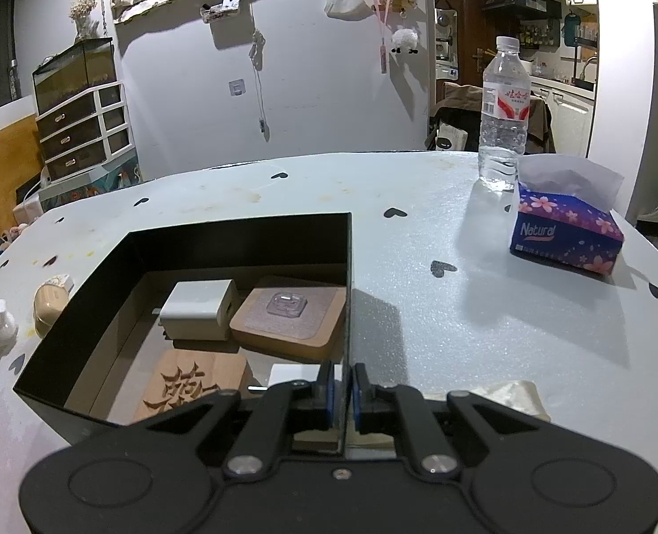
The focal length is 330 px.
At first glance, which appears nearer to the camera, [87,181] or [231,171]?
[231,171]

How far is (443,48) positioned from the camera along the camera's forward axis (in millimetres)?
2540

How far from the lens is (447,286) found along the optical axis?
0.261m

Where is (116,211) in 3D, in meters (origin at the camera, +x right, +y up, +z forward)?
(-0.382, 0.106, 0.499)

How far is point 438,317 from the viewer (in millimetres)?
234

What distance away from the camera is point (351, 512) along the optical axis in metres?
0.041

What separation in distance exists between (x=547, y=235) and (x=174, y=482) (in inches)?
12.74

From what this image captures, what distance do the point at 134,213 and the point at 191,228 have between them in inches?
12.37

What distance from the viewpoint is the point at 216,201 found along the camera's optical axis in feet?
1.501

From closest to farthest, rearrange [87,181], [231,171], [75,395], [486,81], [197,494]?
[197,494]
[75,395]
[486,81]
[231,171]
[87,181]

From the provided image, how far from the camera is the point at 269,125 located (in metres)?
1.087

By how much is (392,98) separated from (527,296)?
0.988m

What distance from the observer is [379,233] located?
0.341 meters

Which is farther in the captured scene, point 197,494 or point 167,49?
point 167,49

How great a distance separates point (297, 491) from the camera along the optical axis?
46mm

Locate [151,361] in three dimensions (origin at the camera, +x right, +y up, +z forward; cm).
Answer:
(-13.6, -7.0, 21.9)

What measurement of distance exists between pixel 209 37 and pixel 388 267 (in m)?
1.104

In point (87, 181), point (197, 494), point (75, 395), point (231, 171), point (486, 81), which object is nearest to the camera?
point (197, 494)

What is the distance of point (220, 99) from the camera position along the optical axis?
1.027m

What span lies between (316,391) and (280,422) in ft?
0.079

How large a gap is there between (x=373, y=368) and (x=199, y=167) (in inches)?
46.61

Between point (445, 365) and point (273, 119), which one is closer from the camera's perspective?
point (445, 365)

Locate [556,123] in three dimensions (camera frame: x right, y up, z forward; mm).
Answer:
(1413, 940, 1581)
